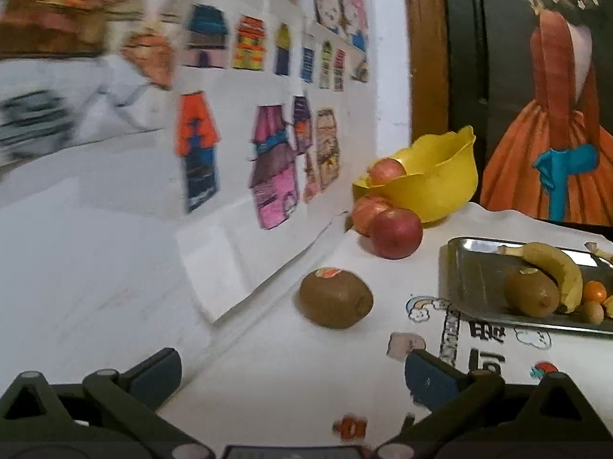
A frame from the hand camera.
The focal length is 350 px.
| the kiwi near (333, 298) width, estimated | 6.5 centimeters |
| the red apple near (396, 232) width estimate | 6.7 centimeters |
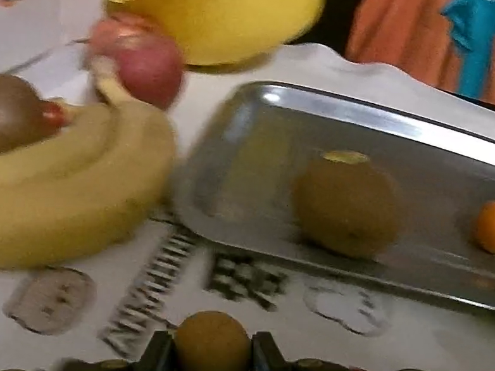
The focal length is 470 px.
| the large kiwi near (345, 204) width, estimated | 4.8 centimeters |
